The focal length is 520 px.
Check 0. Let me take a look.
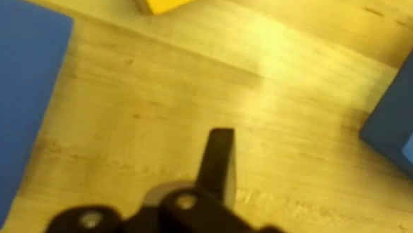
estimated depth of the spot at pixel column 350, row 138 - 0.27 m
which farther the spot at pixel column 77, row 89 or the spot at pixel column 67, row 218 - The spot at pixel column 77, row 89
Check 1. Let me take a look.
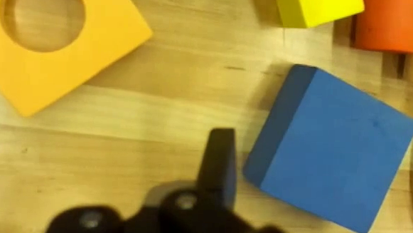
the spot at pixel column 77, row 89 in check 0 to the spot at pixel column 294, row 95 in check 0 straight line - 0.10 m
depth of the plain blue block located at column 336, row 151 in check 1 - 0.29 m
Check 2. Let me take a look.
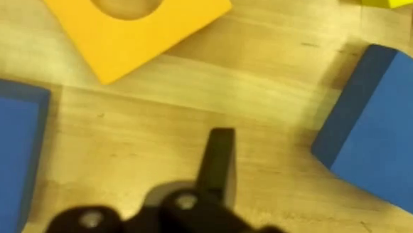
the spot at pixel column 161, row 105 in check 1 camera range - 0.31 m
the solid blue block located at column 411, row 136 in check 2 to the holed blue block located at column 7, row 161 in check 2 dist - 0.20 m
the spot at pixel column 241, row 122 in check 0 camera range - 0.25 m
